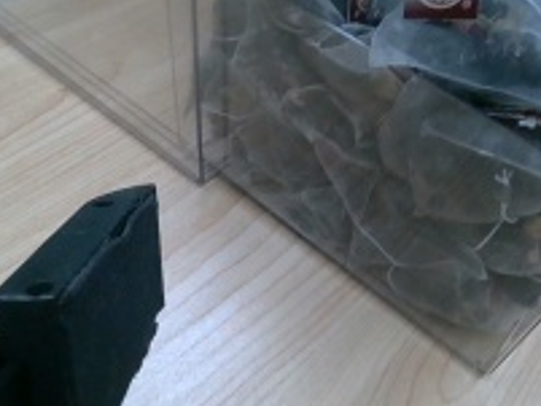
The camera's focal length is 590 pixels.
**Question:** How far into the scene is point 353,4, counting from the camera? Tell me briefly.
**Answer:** Roughly 18.2 cm.

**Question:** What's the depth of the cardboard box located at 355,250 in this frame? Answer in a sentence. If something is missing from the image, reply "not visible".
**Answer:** not visible

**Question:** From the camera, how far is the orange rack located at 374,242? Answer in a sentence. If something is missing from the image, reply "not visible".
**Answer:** not visible

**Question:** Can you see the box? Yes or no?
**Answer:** Yes

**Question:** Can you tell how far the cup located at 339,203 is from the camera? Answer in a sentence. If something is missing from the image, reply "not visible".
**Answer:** not visible

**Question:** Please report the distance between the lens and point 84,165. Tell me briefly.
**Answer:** Approximately 25.9 cm.

